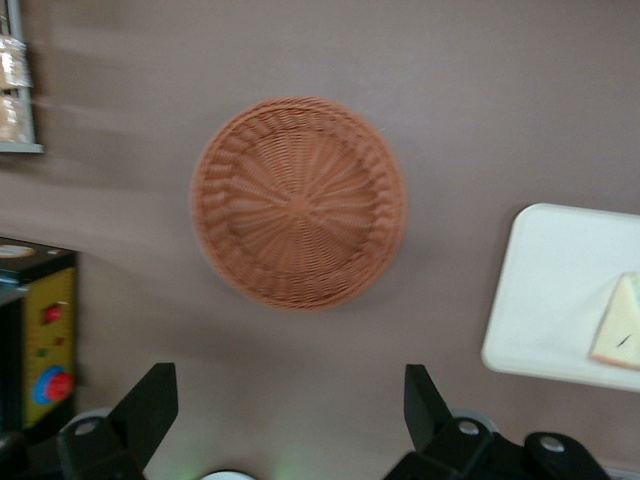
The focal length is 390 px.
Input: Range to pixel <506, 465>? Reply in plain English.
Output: Seen from the camera, pixel <506, 465> lies at a depth of 9.8 centimeters.
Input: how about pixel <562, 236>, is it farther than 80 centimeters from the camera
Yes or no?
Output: no
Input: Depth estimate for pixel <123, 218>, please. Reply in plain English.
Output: Along the camera's viewing axis, pixel <123, 218> is 60.5 centimeters out.
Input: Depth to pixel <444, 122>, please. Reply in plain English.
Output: The estimated depth of pixel <444, 122> from the camera is 54.2 centimeters.
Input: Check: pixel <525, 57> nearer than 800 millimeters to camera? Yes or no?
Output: yes
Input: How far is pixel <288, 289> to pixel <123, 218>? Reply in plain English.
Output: The 3D distance between pixel <288, 289> and pixel <123, 218> comes to 28.4 centimeters.
